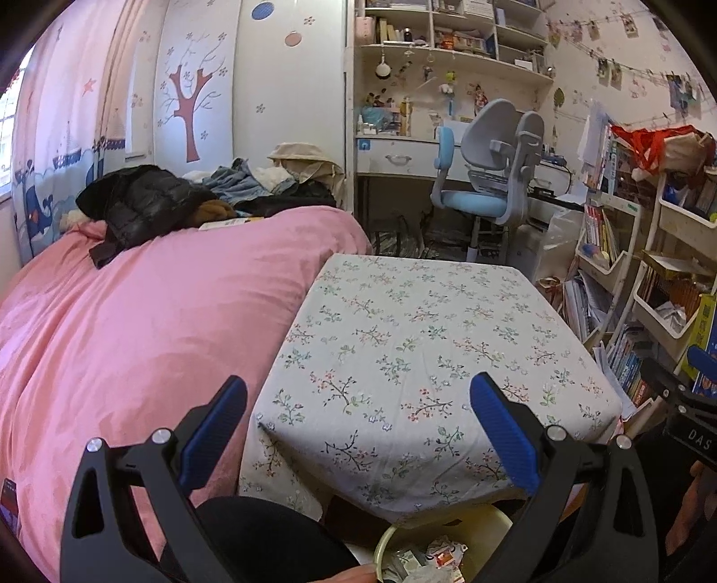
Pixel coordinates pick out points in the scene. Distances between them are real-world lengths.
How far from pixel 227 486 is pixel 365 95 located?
1.992 meters

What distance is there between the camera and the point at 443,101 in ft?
4.713

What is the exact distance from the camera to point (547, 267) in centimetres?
100.3

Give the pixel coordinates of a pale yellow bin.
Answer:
[448, 534]

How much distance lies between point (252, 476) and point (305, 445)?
3.29 inches

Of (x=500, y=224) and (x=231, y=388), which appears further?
(x=500, y=224)

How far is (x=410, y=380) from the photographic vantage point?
1.073ft

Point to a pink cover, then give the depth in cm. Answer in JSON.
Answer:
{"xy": [135, 323], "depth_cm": 32.3}

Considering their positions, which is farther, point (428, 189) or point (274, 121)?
point (428, 189)

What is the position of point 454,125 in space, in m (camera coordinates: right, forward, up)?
(0.637, 1.468, 1.156)

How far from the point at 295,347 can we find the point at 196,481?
316mm

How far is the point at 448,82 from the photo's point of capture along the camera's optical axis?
4.249 ft

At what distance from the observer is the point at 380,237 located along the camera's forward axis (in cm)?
167.2

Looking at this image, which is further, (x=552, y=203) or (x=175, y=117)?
(x=175, y=117)

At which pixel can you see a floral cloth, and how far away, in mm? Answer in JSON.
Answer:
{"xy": [417, 341], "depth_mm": 398}

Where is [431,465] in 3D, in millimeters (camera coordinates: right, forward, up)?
(77, 244, -173)

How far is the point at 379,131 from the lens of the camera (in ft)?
4.473

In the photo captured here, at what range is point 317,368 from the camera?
0.341m

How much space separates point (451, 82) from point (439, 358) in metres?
1.816

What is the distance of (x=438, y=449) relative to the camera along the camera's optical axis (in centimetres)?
24.4
